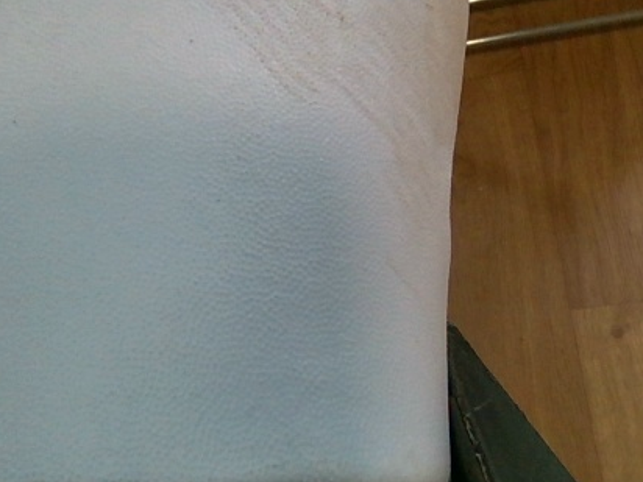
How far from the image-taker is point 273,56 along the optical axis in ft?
0.226

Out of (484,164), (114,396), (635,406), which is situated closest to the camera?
(114,396)

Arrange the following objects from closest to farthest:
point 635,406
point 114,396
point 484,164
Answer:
point 114,396, point 635,406, point 484,164

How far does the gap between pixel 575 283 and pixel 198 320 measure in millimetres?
509

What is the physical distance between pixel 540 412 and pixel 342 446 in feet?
1.535

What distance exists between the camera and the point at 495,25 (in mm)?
645

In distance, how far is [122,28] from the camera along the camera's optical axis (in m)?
0.069

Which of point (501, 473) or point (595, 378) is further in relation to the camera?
point (595, 378)

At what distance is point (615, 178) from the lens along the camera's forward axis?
0.544 meters

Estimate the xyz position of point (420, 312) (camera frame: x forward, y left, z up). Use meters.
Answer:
(0.072, -0.012, -0.008)

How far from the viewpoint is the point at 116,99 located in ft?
0.220

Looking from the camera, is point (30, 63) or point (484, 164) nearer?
point (30, 63)

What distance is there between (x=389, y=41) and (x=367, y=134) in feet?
0.041

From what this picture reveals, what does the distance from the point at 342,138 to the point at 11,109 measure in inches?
1.39

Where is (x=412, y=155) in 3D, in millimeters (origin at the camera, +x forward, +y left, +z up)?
(72, -11, 10)

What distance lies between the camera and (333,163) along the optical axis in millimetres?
68

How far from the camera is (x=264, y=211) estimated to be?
0.066 m

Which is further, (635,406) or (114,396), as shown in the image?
(635,406)

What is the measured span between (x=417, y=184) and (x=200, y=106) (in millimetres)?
26

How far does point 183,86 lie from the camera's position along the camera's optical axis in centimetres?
6.7

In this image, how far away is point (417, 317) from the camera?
7.2cm

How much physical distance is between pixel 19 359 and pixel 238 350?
0.021 m

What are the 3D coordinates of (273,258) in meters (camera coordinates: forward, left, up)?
(0.066, 0.005, -0.002)
